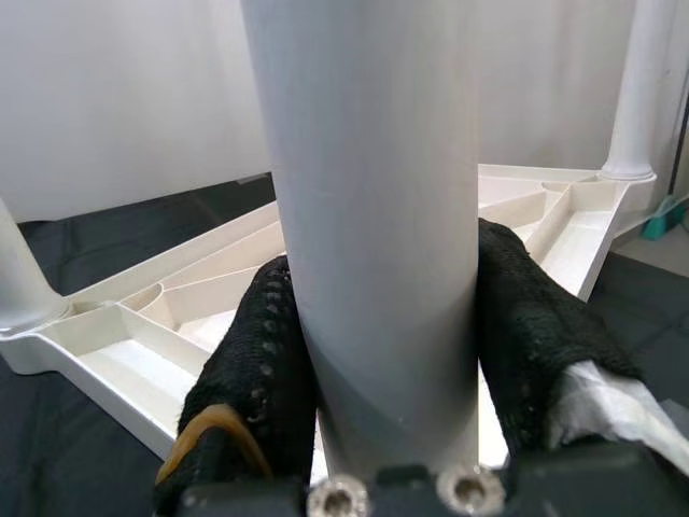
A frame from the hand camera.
> Less than 4 cm between the lens and the leg near column 366, row 215?
A. No
B. Yes
A
> depth check: the point at column 305, row 458 vs the point at column 633, row 189, which is farther
A. the point at column 305, row 458
B. the point at column 633, row 189
B
> How far does the point at column 472, row 159 lie from the point of view of this shot?
A. 6.4 cm
B. 4.0 cm
C. 10.3 cm
D. 2.5 cm
A
> What's the 3D distance the leg near column 366, row 215 to the point at column 215, row 151?
A. 84.3 cm
B. 157.6 cm
C. 24.1 cm
D. 45.1 cm
A
> Which is the more distant of the point at column 340, row 113 and the point at column 215, row 151?
A. the point at column 215, row 151
B. the point at column 340, row 113
A
> From where the camera stands, is the point at column 198, row 270 or the point at column 391, row 128 closer?
A. the point at column 391, row 128
B. the point at column 198, row 270
A
> Could you work out the distance between the point at column 305, row 458 and the point at column 391, row 128?
A. 5.2 cm
B. 2.7 cm
C. 10.2 cm
A
